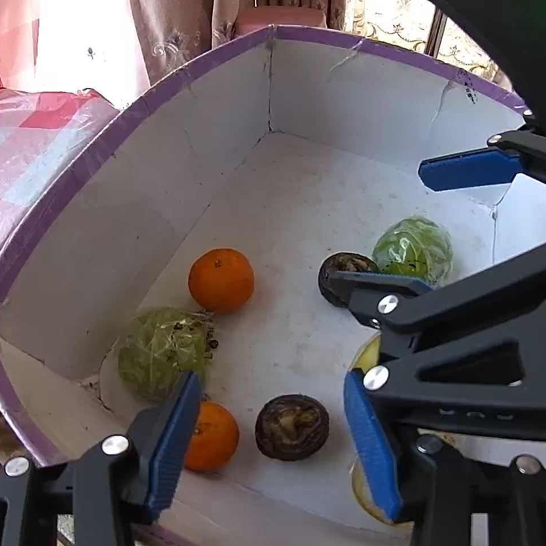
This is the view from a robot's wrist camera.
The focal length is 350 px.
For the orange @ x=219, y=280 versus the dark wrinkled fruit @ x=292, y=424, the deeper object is the orange.
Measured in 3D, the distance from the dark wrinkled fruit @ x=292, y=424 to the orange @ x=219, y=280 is 9.3 centimetres.
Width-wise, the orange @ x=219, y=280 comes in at 4.1 centimetres.
